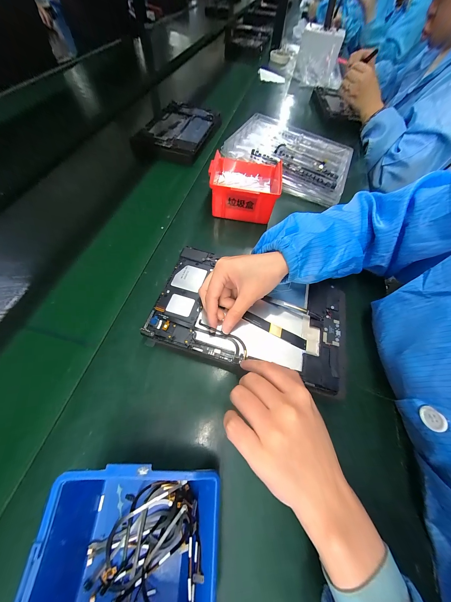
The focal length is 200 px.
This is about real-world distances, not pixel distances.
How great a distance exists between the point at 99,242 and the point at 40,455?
30.5 centimetres

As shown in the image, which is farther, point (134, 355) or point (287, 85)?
point (287, 85)

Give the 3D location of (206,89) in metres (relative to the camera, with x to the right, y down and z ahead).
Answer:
(-0.086, -0.972, 0.906)

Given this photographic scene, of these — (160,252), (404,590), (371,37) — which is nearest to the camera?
(404,590)

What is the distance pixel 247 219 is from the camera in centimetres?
38.2

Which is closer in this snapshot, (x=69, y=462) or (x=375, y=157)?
(x=69, y=462)

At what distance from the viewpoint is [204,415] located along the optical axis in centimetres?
22.6

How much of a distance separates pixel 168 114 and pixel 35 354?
62.9cm

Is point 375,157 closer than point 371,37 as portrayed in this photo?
Yes

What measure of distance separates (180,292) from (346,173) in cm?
46.1

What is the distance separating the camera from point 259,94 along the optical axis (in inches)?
28.12

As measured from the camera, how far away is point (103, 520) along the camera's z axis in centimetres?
18.4

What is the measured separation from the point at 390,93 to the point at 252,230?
2.532ft

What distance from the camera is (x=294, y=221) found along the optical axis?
0.876 ft

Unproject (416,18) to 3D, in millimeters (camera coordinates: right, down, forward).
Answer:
(788, -1163, 813)

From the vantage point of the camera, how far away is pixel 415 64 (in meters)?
0.597

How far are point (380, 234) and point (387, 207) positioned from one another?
0.132 ft

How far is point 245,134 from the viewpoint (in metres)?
0.475

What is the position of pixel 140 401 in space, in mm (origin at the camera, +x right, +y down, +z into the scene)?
(-99, 116, 229)

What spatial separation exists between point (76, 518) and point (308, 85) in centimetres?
124.1

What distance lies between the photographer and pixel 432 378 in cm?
18.7

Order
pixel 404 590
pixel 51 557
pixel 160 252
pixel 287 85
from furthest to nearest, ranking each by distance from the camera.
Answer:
pixel 287 85, pixel 160 252, pixel 51 557, pixel 404 590

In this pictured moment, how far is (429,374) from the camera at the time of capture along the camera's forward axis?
0.623 ft
